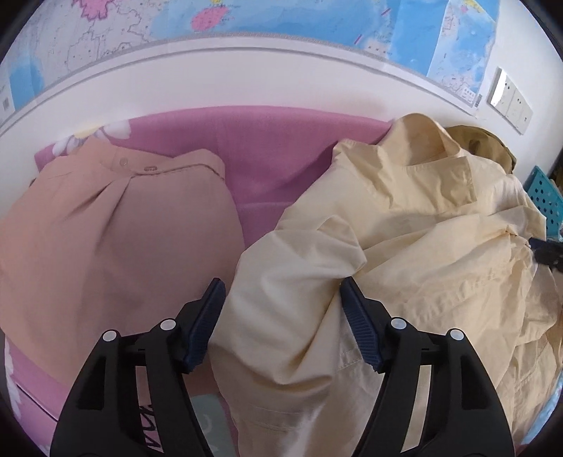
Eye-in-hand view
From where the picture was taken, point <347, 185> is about 19.7cm away.
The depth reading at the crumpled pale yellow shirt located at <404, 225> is 19.1cm.
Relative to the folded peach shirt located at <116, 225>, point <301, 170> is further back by 16.6cm.
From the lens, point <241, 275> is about 10.1cm away.
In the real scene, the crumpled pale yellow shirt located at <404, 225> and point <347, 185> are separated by 7.1cm, point to point.
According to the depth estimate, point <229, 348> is 8.2cm from the camera.
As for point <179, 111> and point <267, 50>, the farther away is point <179, 111>.
